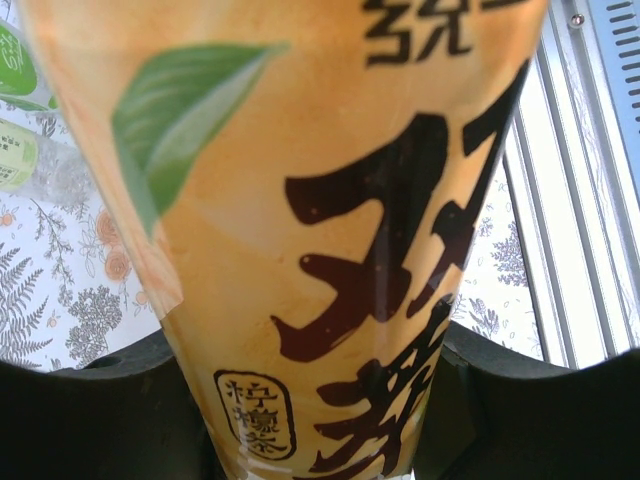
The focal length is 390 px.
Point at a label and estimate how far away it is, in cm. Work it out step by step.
Position in the image: (18, 145)
Endpoints: (18, 187), (19, 127)
Apparent size = √((19 - 18)² + (187 - 127)²) = 60 px
True size ≈ 4.9 cm
Distance from the camera = focal length · true size / apparent size = 390 · 4.9 / 60 = 31.9 cm
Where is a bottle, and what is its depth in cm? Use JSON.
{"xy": [41, 169], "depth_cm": 35.1}
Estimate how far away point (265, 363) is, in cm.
6.4
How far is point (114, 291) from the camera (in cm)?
38.4
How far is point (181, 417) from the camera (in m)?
0.08
